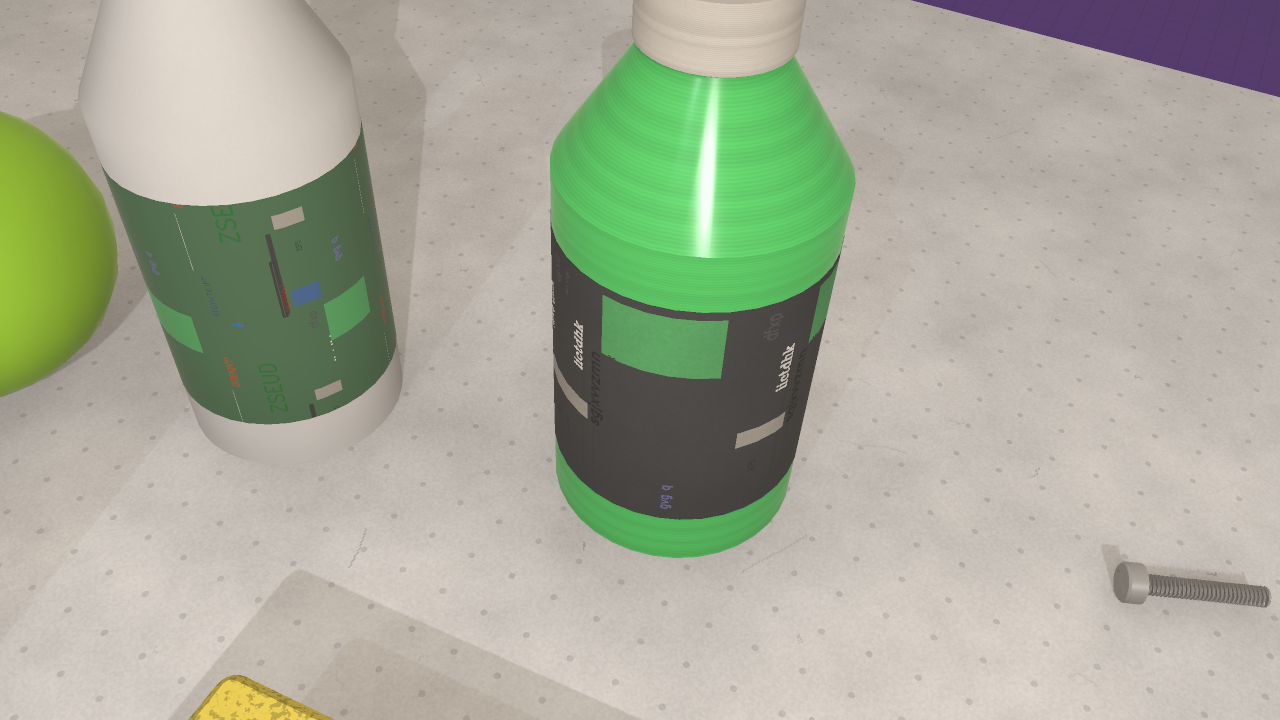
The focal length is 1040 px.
Let me check the distance from the bottle near <692, 275> to the bolt near <1143, 585>. Give it in cm.
13.4 centimetres
Which is at a greater distance from the camera, the bolt near <1143, 585> or the bottle near <692, 275>?
The bolt
Can you measure the surface at <682, 340> to the surface at <351, 314>? Give it in cm.
8.8 centimetres
Which is closer to where the photo was taken from, the surface at <351, 314> or the surface at <682, 340>?
The surface at <682, 340>
Need the closer of the surface at <176, 289> and the surface at <372, 127> to the camera.
The surface at <176, 289>
distance from camera to the surface at <40, 199>? Give it in cm.
24.4 centimetres
What depth would a depth sensor at the camera report for the surface at <157, 619>? Give it in cm.
23.0 centimetres
Estimate the distance that separates the surface at <372, 127> and the surface at <40, 199>. Give it in cm.
14.5 centimetres
